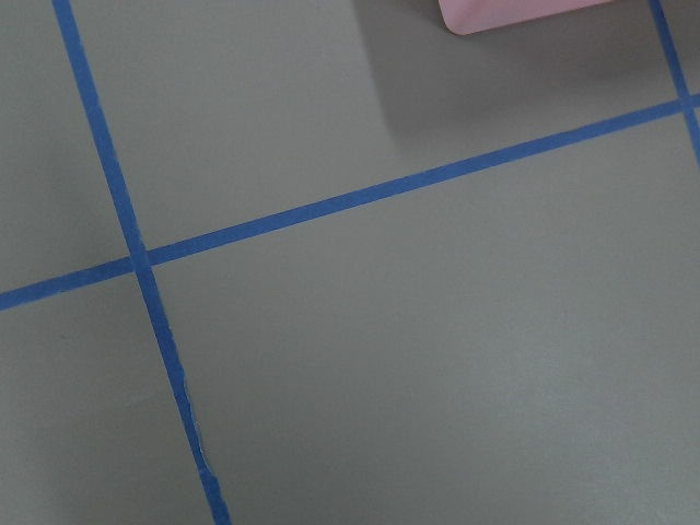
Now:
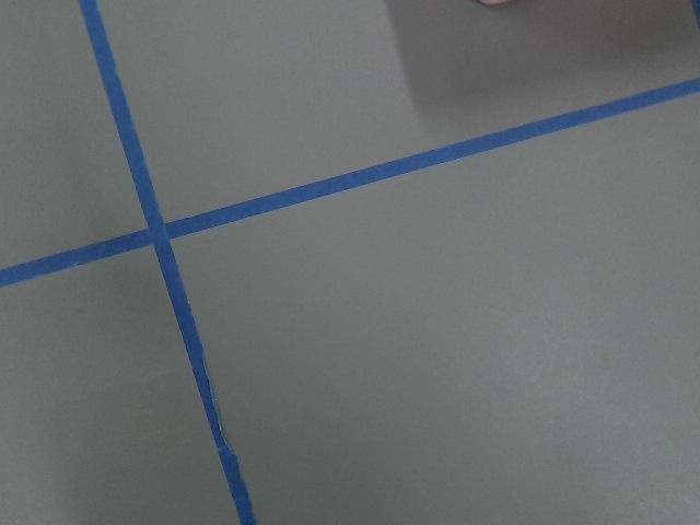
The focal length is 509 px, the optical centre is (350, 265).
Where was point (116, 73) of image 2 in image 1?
[99, 106]
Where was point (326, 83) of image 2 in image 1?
[303, 113]
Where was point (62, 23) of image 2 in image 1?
[46, 58]
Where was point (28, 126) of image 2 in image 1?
[13, 157]
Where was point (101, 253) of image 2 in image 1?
[84, 280]
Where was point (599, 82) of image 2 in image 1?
[569, 109]
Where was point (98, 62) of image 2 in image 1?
[81, 95]
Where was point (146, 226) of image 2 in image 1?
[128, 254]
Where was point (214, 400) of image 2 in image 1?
[196, 423]
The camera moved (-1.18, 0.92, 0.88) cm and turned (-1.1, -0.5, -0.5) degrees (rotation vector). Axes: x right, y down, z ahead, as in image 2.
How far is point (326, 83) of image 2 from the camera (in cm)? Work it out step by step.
In image 1: (303, 113)
Lens distortion: small
Without the rotation = (303, 113) rotated by (1.1, 0.5, 0.5) degrees = (309, 102)
Shift in y = 102 - 83 = 19 px
Pixels from centre = 102 - 265 = -163 px
Depth = (focal length × move down - pixels from centre × move ahead) / shift = (509 × 0.92 - (-163) × 0.88) / 19 = (468.28 - (-143.44)) / 19 = 611.72 / 19 = 32.2 cm
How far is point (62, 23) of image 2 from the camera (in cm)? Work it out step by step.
In image 1: (46, 58)
Lens distortion: small
Without the rotation = (46, 58) rotated by (1.1, 0.5, 0.5) degrees = (51, 45)
Shift in y = 45 - 23 = 22 px
Pixels from centre = 45 - 265 = -220 px
Depth = (focal length × move down - pixels from centre × move ahead) / shift = (509 × 0.92 - (-220) × 0.88) / 22 = (468.28 - (-193.6)) / 22 = 661.88 / 22 = 30.1 cm
